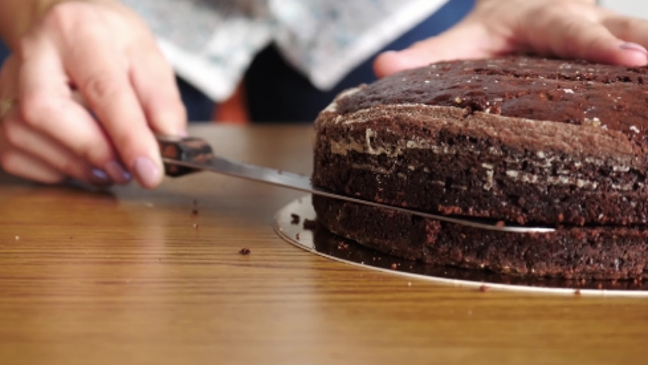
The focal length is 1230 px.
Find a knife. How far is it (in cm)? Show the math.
Location: (204, 159)
Endpoints: (161, 151), (546, 231)
Size in pixels = √((546 - 161)² + (231 - 151)²) = 393 px
Actual size ≈ 19.1 cm
Distance from the camera = focal length · actual size / size in pixels = 1230 · 19.1 / 393 = 59.8 cm
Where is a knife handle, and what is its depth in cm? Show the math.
Location: (183, 153)
Endpoints: (162, 153), (212, 153)
Size in pixels = 212 - 162 = 50 px
Actual size ≈ 2.5 cm
Distance from the camera = focal length · actual size / size in pixels = 1230 · 2.5 / 50 = 61.5 cm
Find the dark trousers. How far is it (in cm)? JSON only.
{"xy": [260, 80], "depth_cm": 86.6}
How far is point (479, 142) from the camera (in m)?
0.475
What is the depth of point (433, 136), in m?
0.483
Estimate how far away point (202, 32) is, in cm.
80.4
